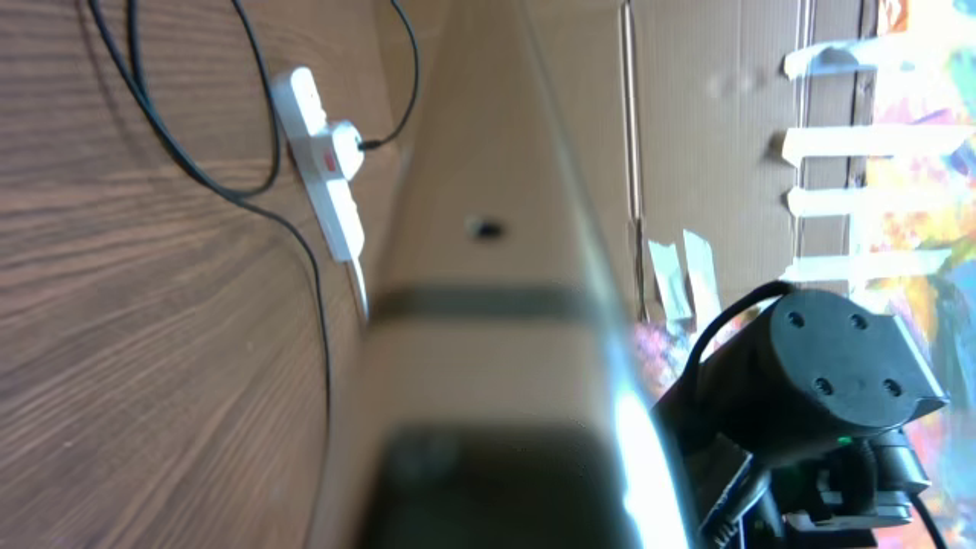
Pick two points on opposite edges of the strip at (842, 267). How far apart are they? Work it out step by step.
Real span ≈ 30.9 cm
Edge pixels: (785, 271), (944, 262)
Apparent span = √((944 − 785)² + (271 − 262)²) = 159 px
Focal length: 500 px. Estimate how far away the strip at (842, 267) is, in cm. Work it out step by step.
Depth = focal length × real span ÷ apparent span = 500 × 30.9 ÷ 159 = 97.2 cm
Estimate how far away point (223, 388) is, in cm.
34.3
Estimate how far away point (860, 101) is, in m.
0.884
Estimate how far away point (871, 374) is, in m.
0.184
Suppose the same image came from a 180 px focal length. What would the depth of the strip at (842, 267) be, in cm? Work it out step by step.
Depth = focal length × real span ÷ apparent span = 180 × 30.9 ÷ 159 = 35.0 cm
